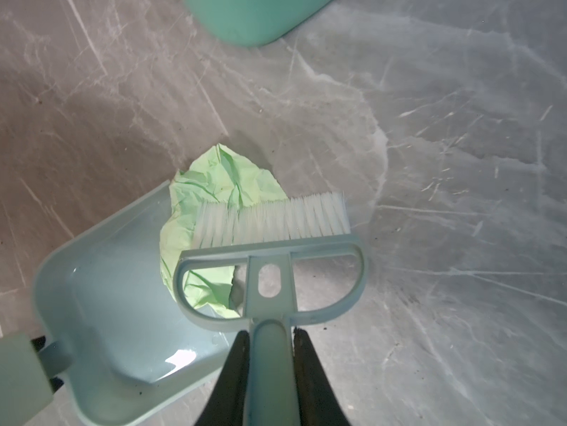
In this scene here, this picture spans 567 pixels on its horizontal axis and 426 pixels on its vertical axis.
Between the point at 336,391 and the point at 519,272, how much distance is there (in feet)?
0.456

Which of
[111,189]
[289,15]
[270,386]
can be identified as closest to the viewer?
[270,386]

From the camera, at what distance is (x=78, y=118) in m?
0.195

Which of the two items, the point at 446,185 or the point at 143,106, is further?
the point at 143,106

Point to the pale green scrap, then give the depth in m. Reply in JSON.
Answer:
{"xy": [227, 176], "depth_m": 0.176}

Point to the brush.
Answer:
(271, 221)

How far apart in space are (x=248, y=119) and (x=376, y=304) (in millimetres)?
155

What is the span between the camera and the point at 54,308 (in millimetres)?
163

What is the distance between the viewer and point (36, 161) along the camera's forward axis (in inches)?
7.74

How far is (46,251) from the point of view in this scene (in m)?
0.193

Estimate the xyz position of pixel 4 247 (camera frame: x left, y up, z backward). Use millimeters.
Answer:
(243, -28, -196)

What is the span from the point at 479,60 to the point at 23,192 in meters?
0.373

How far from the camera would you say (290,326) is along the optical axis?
9.1 cm

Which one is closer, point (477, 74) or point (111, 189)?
point (477, 74)

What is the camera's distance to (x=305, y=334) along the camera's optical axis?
0.083 meters

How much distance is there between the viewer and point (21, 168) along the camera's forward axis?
0.649ft

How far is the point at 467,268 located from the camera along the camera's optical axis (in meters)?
0.165

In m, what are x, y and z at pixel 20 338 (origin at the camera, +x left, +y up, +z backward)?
(0.100, -0.044, -0.087)

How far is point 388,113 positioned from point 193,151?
0.148m
